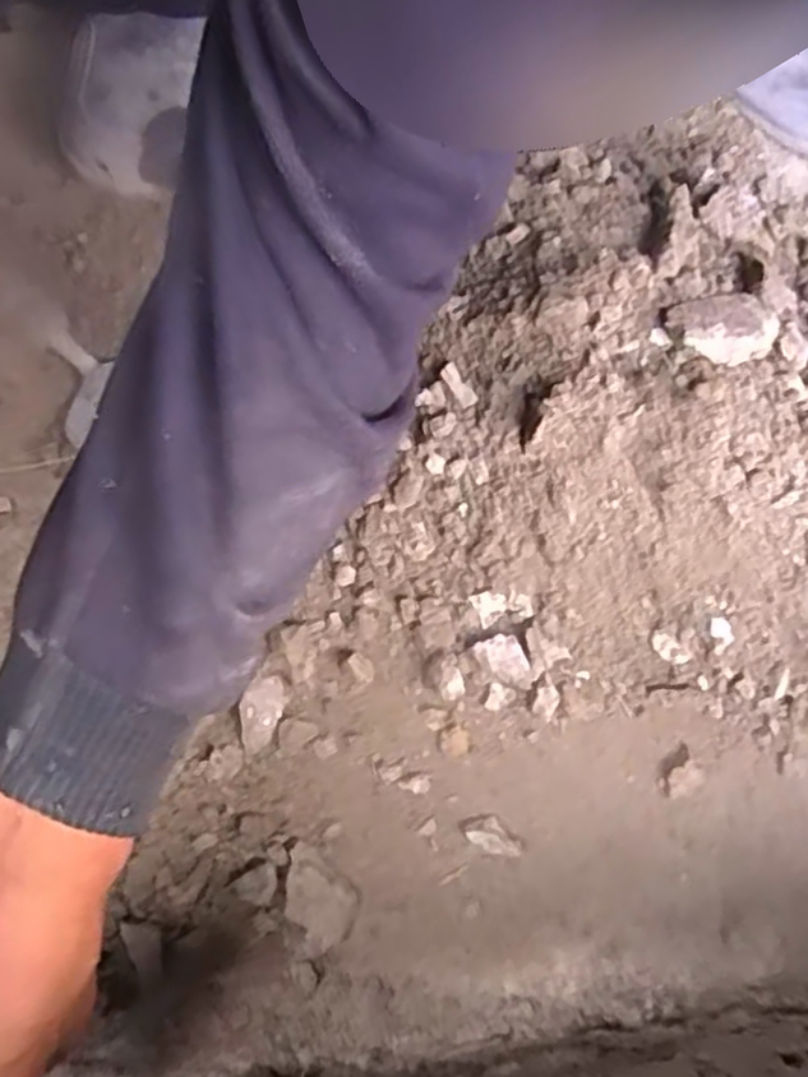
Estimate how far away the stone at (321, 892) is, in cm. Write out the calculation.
Edge pixels: (309, 845), (310, 959)
True span ≈ 5.9 cm
Span in pixels = √((310 - 309)² + (959 - 845)²) = 114 px
Focal length ≈ 880 px
Depth = focal length · true span / span in pixels = 880 · 5.9 / 114 = 45.5 cm
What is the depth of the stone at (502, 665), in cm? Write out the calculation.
Edge pixels: (498, 634), (525, 689)
True span ≈ 3.3 cm
Span in pixels = √((525 - 498)² + (689 - 634)²) = 61 px
Depth = focal length · true span / span in pixels = 880 · 3.3 / 61 = 47.6 cm
